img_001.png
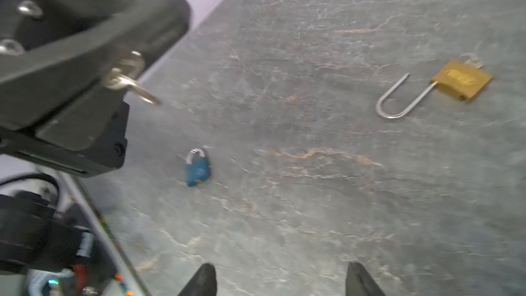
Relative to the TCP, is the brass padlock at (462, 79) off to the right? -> yes
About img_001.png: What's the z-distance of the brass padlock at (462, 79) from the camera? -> 33.4 centimeters
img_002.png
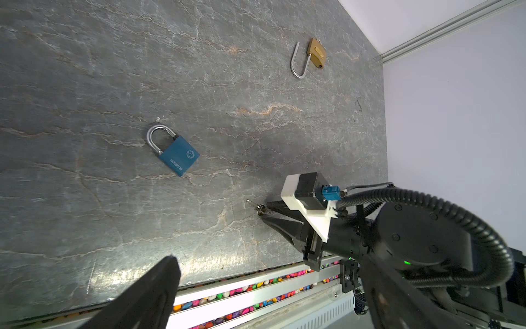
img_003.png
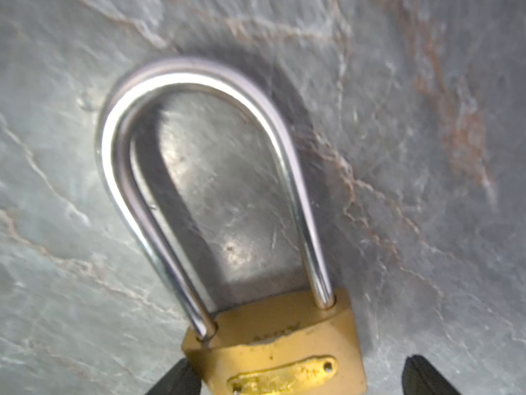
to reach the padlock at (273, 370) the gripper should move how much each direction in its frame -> 0.7 centimeters left, 1.0 centimeters up, 0.5 centimeters back
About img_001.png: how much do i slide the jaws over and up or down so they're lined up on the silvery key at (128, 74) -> 6.1 centimeters left, 6.3 centimeters up
